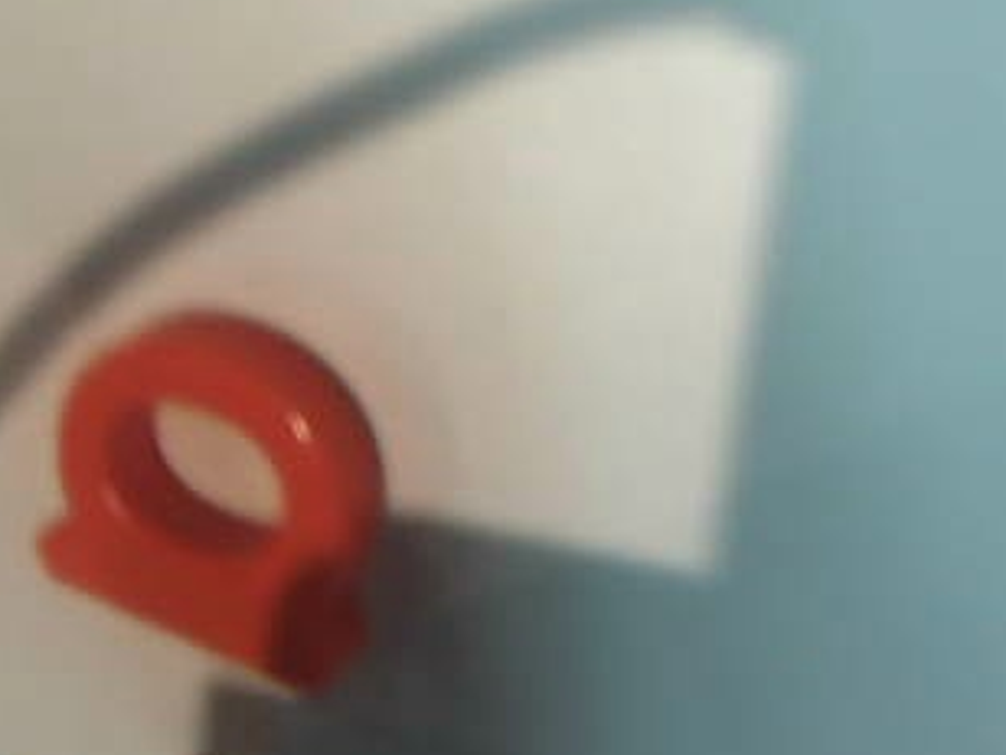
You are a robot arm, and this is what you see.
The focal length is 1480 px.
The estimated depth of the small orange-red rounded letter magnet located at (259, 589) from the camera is 10.0 centimeters.
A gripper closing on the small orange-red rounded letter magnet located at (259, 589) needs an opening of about 2.3 centimeters.
